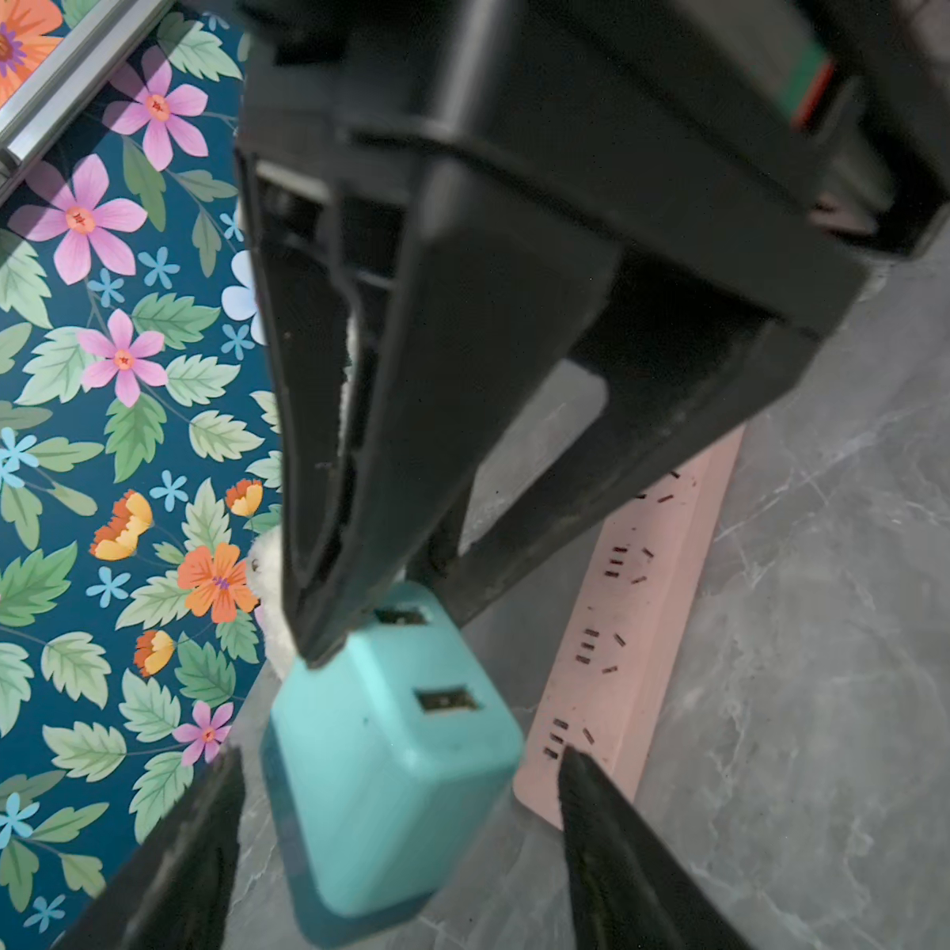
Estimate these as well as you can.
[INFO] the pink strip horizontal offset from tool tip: 0.106 metres to the right.
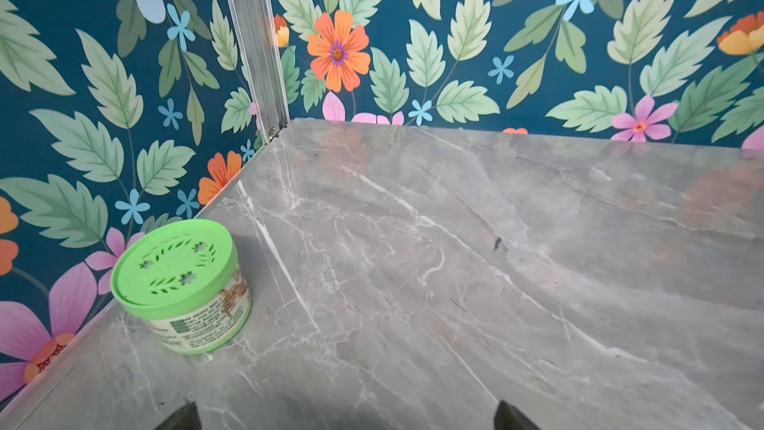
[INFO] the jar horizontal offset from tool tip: 0.102 metres to the left.
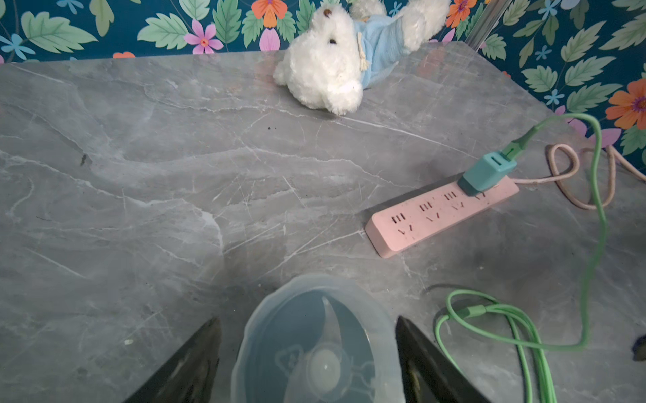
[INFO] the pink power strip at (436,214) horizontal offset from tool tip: 0.145 metres to the right.
